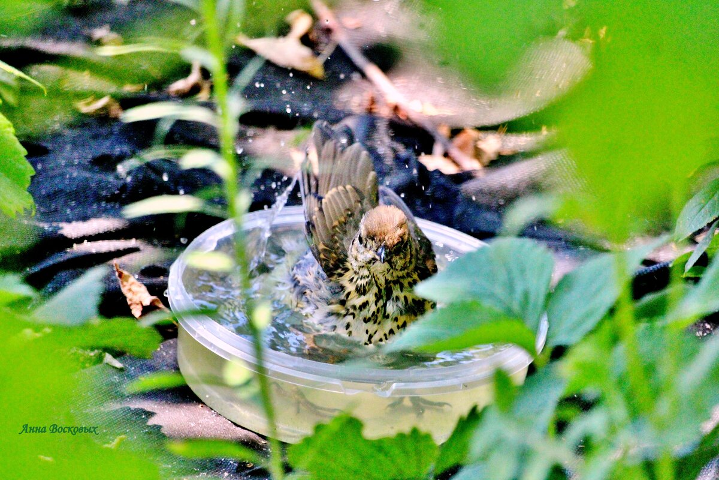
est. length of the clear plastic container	0.172 m
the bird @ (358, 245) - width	0.078 m
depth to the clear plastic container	0.535 m
